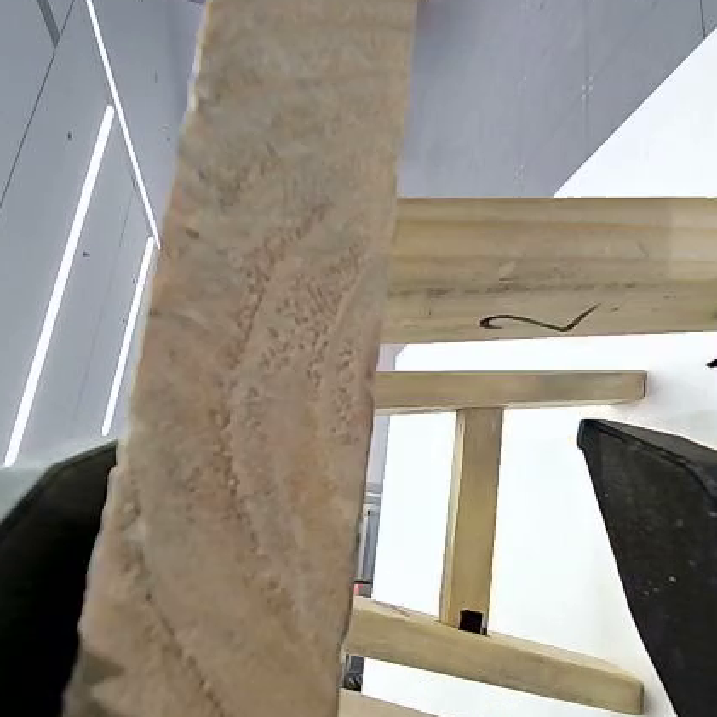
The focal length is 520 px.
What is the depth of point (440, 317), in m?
0.121
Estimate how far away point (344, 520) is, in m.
0.069
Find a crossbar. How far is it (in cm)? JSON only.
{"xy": [504, 654], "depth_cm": 25.3}
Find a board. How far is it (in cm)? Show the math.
Pixel: (266, 367)
Edge pixels: (136, 369), (371, 402)
Apparent span = √((371 − 136)² + (402 − 369)²) = 237 px
Actual span ≈ 3.1 cm
Distance from the camera = focal length × actual span / apparent span = 520 × 3.1 / 237 = 6.8 cm
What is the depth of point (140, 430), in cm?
6.6
